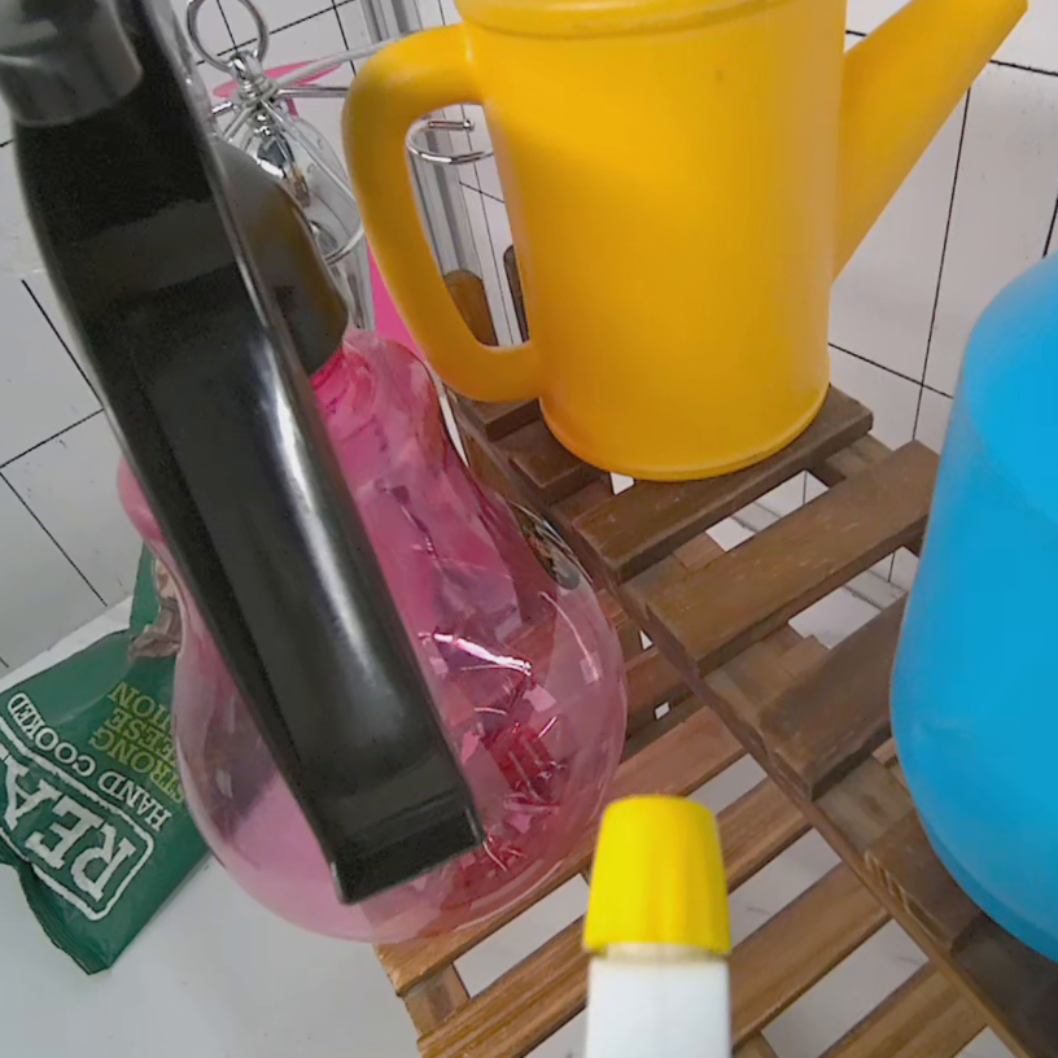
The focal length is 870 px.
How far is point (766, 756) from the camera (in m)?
0.213
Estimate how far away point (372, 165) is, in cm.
22.2
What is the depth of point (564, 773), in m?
0.284
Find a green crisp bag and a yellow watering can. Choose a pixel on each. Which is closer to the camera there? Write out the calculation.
Green crisp bag: pixel (53, 770), depth ≈ 50.5 cm
Yellow watering can: pixel (709, 144), depth ≈ 19.9 cm
Comparison: 19.9 < 50.5
Closer: yellow watering can
